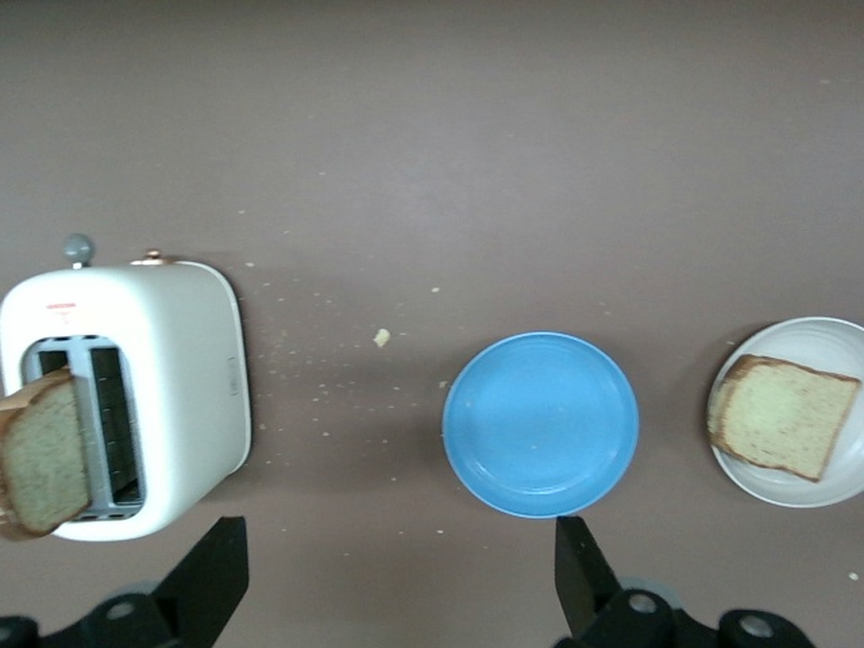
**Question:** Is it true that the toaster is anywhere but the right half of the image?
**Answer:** yes

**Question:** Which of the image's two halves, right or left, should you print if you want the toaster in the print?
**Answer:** left

